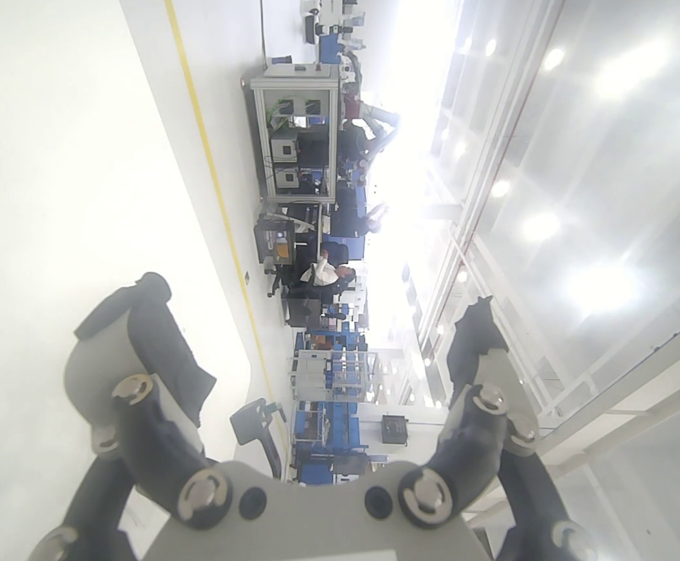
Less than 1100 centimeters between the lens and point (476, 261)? Yes
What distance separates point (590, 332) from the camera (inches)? Roughly 181.3 inches
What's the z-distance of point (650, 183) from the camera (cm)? Roughly 395.8 centimeters
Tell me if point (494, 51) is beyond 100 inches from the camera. Yes
